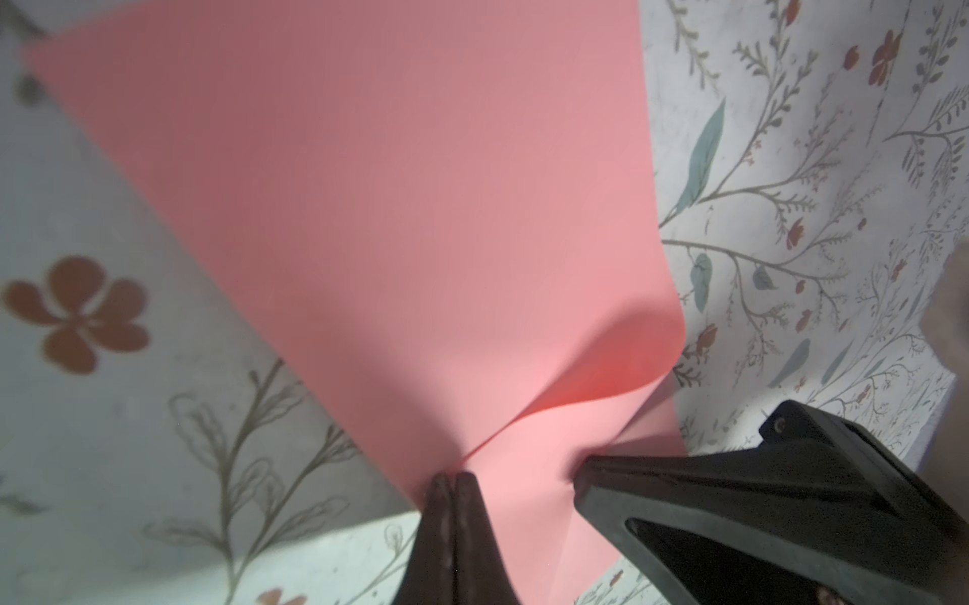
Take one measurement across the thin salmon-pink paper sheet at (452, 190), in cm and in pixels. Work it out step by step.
Real size: about 10.1 cm
Opposite edges: (274, 347), (638, 29)
Size in pixels = sqrt((638 - 274)^2 + (347 - 29)^2) = 483 px
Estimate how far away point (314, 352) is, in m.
0.068
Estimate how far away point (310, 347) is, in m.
0.067
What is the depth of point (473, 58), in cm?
6.3
